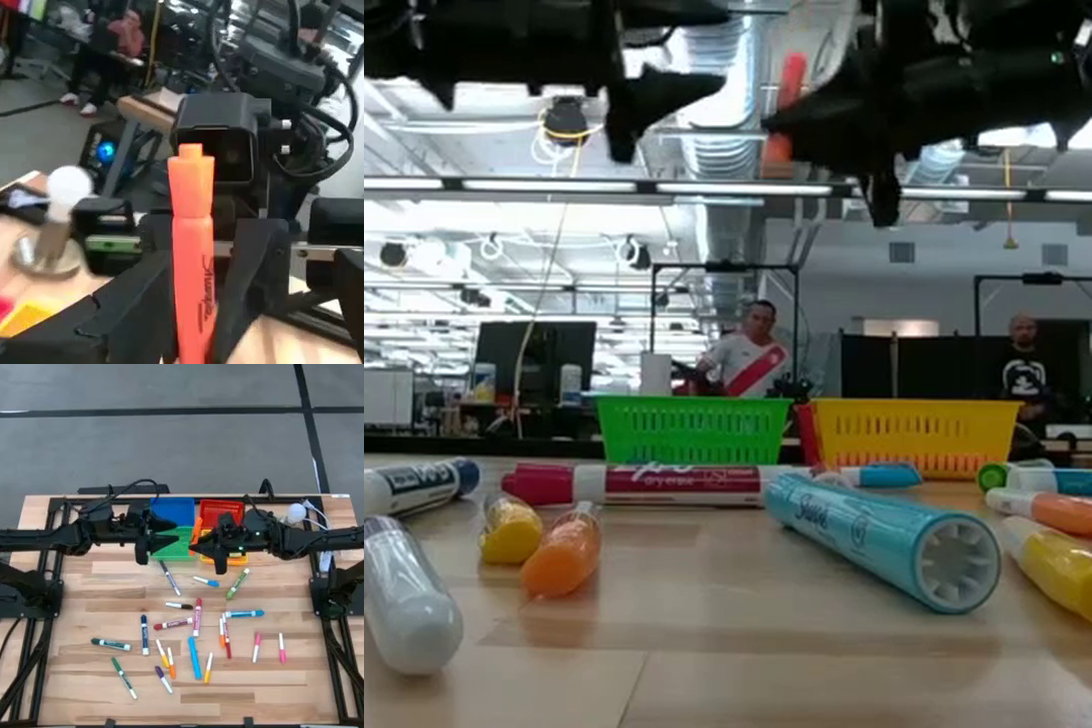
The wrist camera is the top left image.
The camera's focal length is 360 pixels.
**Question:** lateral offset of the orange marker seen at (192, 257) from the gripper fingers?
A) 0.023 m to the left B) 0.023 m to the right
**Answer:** A) 0.023 m to the left

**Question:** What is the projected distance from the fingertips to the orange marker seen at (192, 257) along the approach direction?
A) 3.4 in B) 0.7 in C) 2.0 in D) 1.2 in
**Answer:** D) 1.2 in

